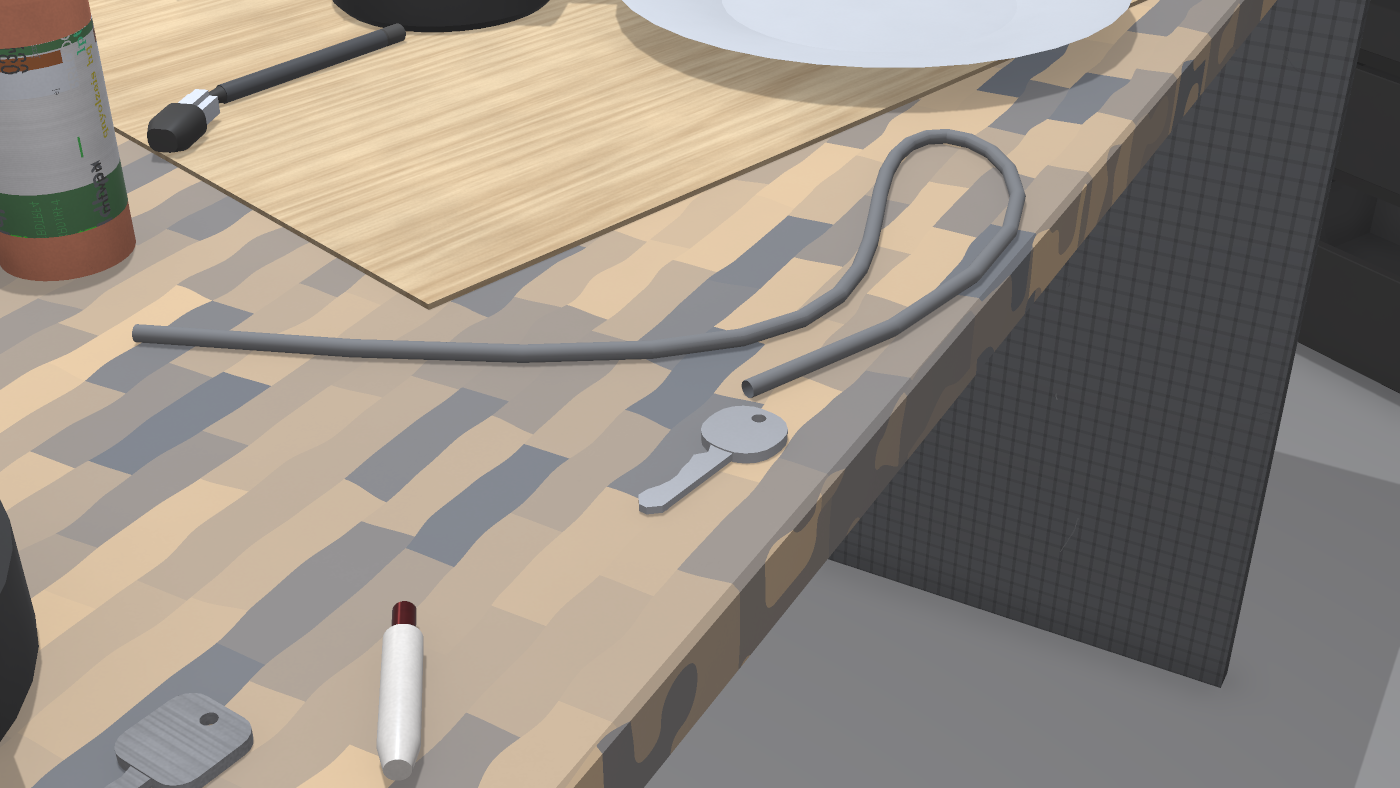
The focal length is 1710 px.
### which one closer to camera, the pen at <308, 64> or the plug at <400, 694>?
The plug.

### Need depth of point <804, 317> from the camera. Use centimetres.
~50.4 cm.

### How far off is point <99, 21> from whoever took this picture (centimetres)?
~72.4 cm.

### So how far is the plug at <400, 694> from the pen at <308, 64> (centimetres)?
~37.4 cm.

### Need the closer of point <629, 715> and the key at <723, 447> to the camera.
Point <629, 715>.

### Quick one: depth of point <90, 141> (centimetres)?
~51.9 cm.

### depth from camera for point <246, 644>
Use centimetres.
~38.6 cm.

